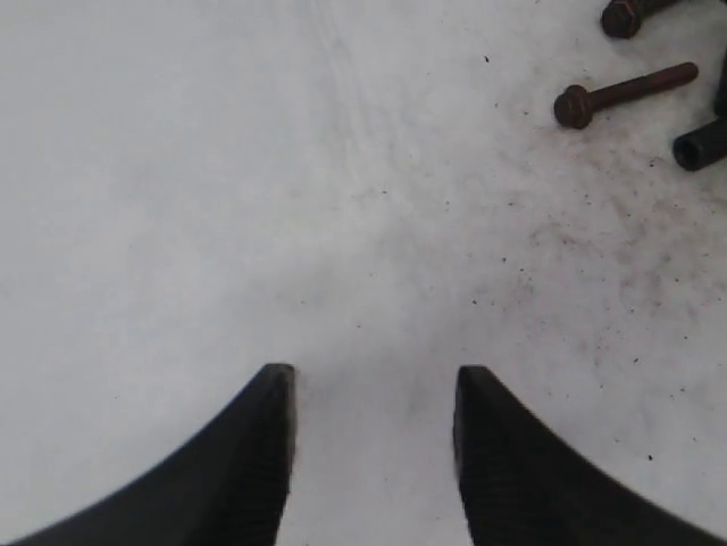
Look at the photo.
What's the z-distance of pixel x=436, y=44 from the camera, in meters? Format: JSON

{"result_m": 0.279}

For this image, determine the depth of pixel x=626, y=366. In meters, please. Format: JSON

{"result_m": 0.244}

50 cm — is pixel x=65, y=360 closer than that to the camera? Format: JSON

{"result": true}

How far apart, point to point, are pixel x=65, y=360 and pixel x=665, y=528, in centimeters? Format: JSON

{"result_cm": 23.3}

